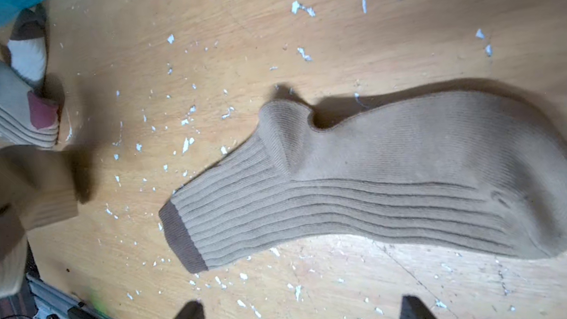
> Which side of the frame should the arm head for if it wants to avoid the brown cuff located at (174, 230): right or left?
right
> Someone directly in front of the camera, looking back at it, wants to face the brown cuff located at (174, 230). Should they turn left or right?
right
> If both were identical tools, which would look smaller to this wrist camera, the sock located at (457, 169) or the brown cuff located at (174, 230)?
the brown cuff
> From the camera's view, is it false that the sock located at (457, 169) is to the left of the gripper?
yes
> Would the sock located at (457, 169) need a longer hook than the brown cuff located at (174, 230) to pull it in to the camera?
no
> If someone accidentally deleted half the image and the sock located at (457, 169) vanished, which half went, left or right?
right
